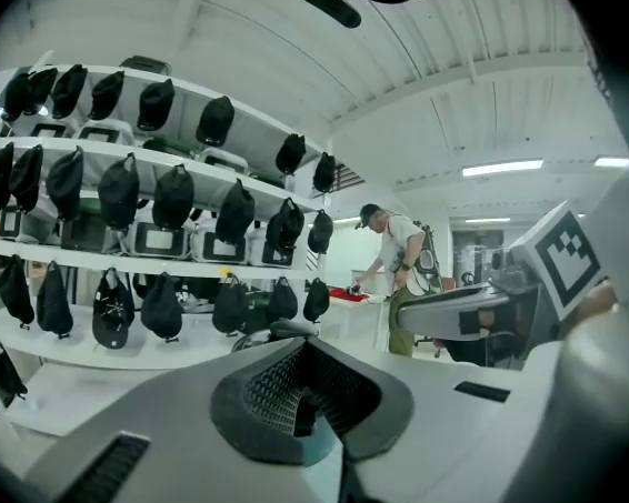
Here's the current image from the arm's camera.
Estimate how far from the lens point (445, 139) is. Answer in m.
1.76 metres
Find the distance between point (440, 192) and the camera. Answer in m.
3.10 metres
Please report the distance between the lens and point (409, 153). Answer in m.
2.28 metres
